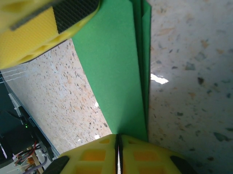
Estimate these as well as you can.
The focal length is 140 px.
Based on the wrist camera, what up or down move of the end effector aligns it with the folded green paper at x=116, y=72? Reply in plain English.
To bring the jaws onto the folded green paper at x=116, y=72 vertically in the wrist view, the gripper should travel 1.9 inches up.

